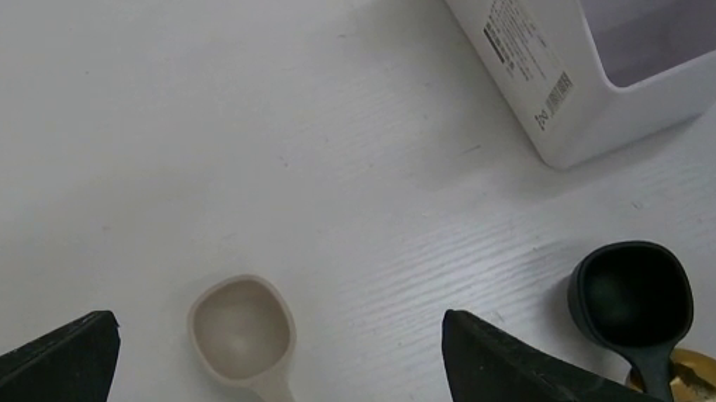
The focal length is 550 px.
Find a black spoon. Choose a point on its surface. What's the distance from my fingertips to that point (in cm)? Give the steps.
Where the fingertips would meet: pixel (275, 323), depth: about 14.9 cm
Black spoon: pixel (628, 291), depth: about 23.6 cm
Ahead = object depth - fingertip depth = 23.6 - 14.9 = 8.7 cm
Right of the fingertips: about 14.9 cm
Down from the fingertips: about -0.4 cm
Distance = sqrt(ahead^2 + right^2 + down^2) = sqrt(8.7^2 + 14.9^2 + (-0.4)^2) = 17.3 cm
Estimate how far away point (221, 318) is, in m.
0.251
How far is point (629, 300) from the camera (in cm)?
23.6
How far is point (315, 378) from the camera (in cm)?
25.5
